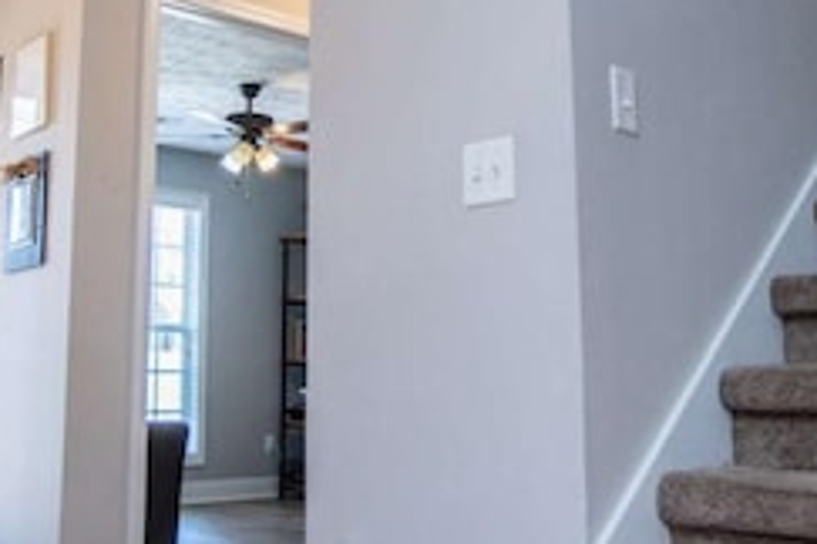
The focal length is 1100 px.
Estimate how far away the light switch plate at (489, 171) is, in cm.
219.9
